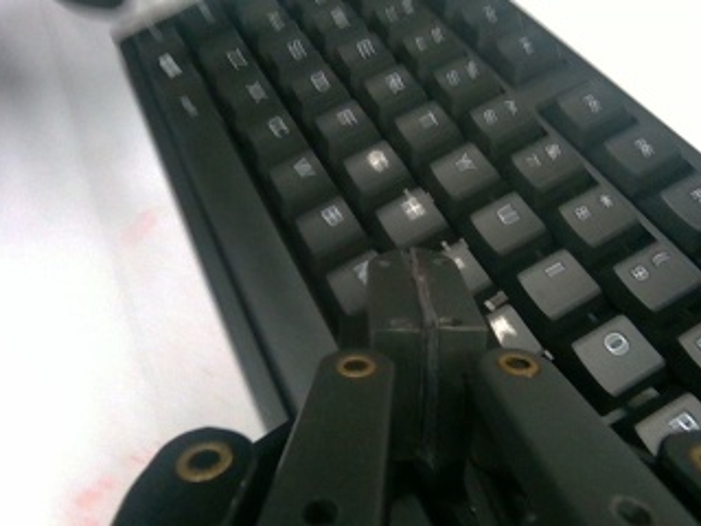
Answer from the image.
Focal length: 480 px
How far off is point (531, 279) from whoever took this picture? (Unit: millimeters) No need to be exact. Leave out the unit. Answer: 107
How far off is point (625, 369) from whoever took this picture? (Unit: millimeters) No need to be exact. Leave out the unit. Answer: 95
How far off is the keys @ (472, 174) from whoever took this picture? (Unit: millimeters) No need to be exact. Leave out the unit. Answer: 123
How far off is point (658, 156) from whoever took this picture? (Unit: millimeters) No need to be exact. Leave out the unit. Answer: 115
How far off is point (627, 47) from whoever took this picture? (Unit: millimeters) No need to be exact. Leave out the unit. Answer: 163
How far off is point (93, 130) from whoever took this picture? (Unit: millimeters) No need to be exact. Leave out the unit. Answer: 185
Measure how far point (93, 130) and the keys @ (472, 174) are from each other. (Unit: millimeters) No need to be exact. Leave out the unit. Answer: 147
